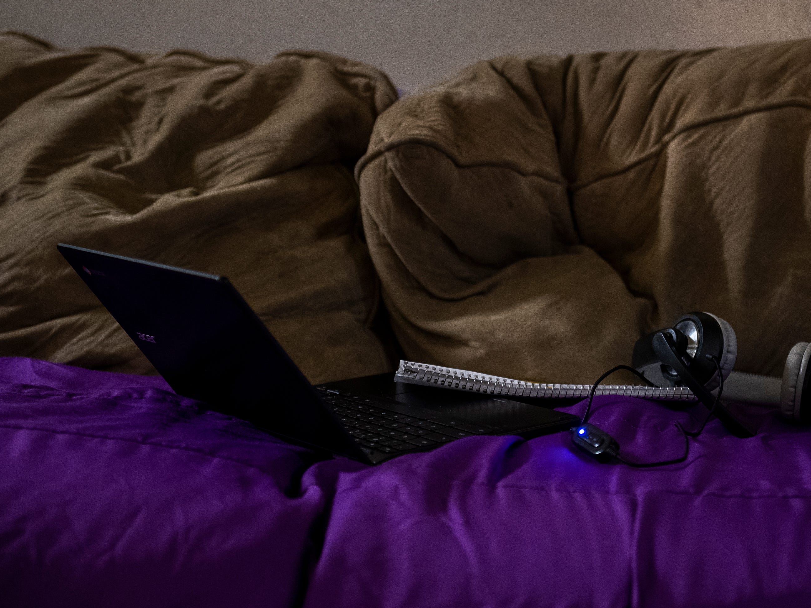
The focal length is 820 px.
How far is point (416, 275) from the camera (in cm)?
90.3
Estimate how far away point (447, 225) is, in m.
0.87
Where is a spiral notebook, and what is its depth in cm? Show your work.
Location: (521, 387)
Opposite edges: (393, 376), (694, 398)
Size in the image = sqrt((694 - 393)^2 + (398 - 376)^2) = 302 px
Actual size: about 26.4 cm
Distance = focal length * actual size / size in the image = 820 * 26.4 / 302 = 71.7 cm
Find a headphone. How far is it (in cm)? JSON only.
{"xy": [711, 371], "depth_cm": 68.8}
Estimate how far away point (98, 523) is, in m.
0.47
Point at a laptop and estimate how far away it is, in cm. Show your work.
Location: (268, 375)
Opposite edges: (57, 248), (567, 427)
Size in the image = sqrt((567 - 57)^2 + (427 - 248)^2) = 541 px
Actual size: about 37.1 cm
Distance = focal length * actual size / size in the image = 820 * 37.1 / 541 = 56.2 cm
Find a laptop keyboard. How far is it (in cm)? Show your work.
Location: (393, 425)
Opposite edges: (325, 403), (490, 432)
Size in the image = sqrt((490 - 325)^2 + (432 - 403)^2) = 168 px
Actual size: about 12.9 cm
Distance = focal length * actual size / size in the image = 820 * 12.9 / 168 = 63.0 cm
